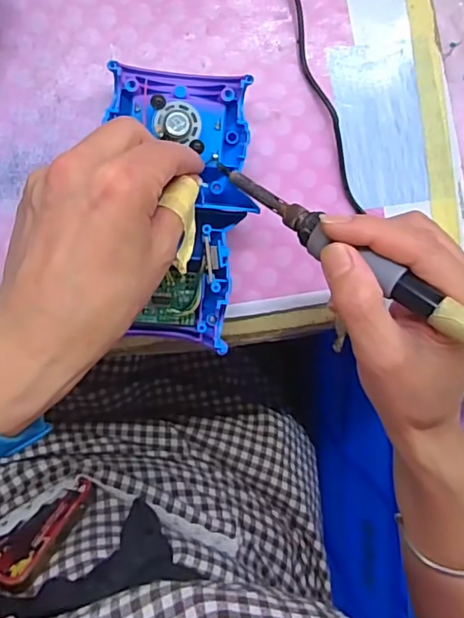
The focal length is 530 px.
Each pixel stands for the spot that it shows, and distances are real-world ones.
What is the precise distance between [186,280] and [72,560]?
0.20m

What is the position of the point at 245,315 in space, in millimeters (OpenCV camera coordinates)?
(8, 0, 337)

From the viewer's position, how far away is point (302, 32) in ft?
1.04

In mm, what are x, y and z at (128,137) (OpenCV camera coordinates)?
(-49, -82, 238)

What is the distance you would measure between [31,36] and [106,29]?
4.6 cm

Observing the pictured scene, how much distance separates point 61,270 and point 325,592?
1.274ft

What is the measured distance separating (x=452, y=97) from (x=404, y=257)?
0.569 ft

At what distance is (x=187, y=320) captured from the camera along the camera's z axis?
1.020 ft

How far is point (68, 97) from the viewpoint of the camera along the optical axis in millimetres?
307

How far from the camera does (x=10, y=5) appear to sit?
0.978 ft

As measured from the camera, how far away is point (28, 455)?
1.478 ft

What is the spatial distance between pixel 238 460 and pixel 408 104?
1.044ft

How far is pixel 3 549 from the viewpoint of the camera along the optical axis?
0.39 m

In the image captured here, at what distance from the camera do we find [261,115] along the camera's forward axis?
32.2cm

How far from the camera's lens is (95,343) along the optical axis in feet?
0.75

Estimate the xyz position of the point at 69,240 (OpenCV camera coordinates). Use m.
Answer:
(-0.066, -0.030, 0.215)

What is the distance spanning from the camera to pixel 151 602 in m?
0.28

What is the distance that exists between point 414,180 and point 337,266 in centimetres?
13.4
